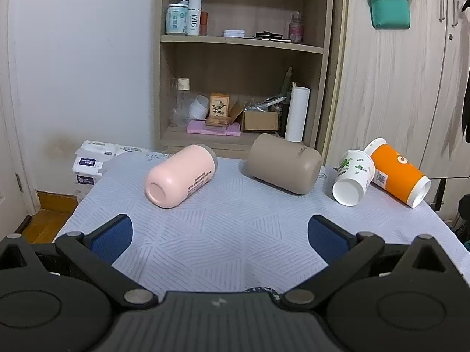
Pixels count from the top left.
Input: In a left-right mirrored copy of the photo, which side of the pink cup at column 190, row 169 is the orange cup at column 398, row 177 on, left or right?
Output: Left
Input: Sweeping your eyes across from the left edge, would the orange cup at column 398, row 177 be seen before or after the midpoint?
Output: After
